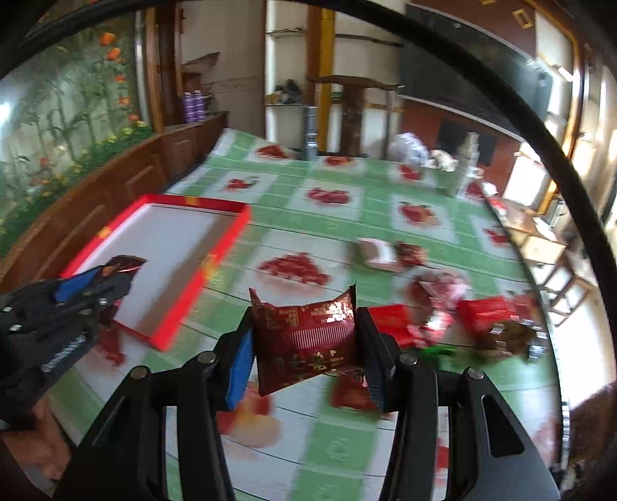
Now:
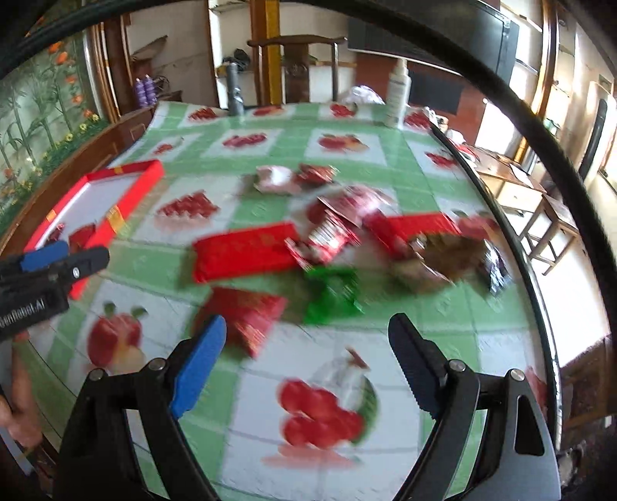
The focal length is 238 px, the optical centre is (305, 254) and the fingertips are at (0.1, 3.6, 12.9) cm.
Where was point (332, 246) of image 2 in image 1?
[440, 329]
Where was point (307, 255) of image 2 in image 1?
[425, 338]
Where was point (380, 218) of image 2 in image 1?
[465, 303]
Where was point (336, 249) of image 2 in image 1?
[440, 331]
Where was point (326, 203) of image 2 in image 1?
[429, 290]
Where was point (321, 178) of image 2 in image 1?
[418, 261]
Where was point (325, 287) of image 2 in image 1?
[437, 362]
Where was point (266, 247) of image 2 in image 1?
[391, 327]
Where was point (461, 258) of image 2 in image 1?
[521, 340]
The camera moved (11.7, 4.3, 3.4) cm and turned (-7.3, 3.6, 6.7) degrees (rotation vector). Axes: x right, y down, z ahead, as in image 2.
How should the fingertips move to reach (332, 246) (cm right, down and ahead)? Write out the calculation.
In image 1: (440, 329)
Lens distortion: too large to triangulate
Depth by eye ~ 20.4 cm
Right of the camera = (x - centre x) * depth / focal length = (332 - 305) * 20.4 / 238 = 2.3 cm
Down from the camera = (y - centre y) * depth / focal length = (246 - 254) * 20.4 / 238 = -0.7 cm
Offset = (right, down, depth) - fingertips = (2.3, -0.7, 20.4) - (0.1, 3.6, 12.9) = (2.2, -4.3, 7.5) cm
If I closed now, would that point be between the fingertips? no
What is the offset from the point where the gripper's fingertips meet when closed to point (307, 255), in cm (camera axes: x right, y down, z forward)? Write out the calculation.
In image 1: (425, 338)
Lens distortion: too large to triangulate
Depth by eye ~ 20.0 cm
Right of the camera = (x - centre x) * depth / focal length = (307 - 305) * 20.0 / 238 = 0.2 cm
Down from the camera = (y - centre y) * depth / focal length = (255 - 254) * 20.0 / 238 = 0.1 cm
Offset = (right, down, depth) - fingertips = (0.2, 0.1, 20.0) - (0.1, 3.6, 12.9) = (0.1, -3.5, 7.1) cm
If I closed now, would that point be between the fingertips? no
